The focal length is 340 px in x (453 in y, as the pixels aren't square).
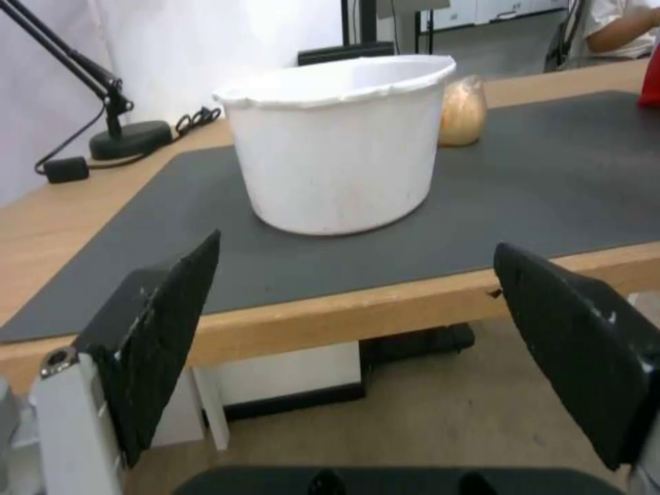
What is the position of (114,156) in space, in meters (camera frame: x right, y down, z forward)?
(-0.386, -0.126, 0.595)

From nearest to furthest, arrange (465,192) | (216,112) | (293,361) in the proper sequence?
1. (465,192)
2. (216,112)
3. (293,361)

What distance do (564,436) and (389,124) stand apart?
110.1 centimetres

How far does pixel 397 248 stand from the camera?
27.0 cm

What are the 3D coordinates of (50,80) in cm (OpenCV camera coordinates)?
(-60.5, -27.5, 71.5)

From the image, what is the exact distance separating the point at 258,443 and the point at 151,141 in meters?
0.784

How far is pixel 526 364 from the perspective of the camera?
1.184 m

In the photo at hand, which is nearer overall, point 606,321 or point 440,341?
point 606,321

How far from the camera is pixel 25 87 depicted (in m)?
0.715

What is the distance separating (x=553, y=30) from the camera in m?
2.877

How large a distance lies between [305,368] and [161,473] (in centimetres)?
51.3

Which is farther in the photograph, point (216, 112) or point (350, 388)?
point (350, 388)

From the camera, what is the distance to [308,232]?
29.1 centimetres

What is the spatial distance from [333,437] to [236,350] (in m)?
0.921

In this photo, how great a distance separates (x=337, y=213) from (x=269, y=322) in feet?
0.297

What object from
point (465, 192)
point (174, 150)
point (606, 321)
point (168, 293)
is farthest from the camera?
point (174, 150)

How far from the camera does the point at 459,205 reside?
0.314 metres

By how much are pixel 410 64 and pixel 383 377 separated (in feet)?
3.224

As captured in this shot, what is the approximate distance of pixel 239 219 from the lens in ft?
1.113

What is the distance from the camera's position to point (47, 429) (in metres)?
0.065

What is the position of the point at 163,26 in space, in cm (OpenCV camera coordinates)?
(-36.6, -37.1, 73.3)

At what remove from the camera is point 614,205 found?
0.285 m

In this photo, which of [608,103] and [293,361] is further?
[293,361]
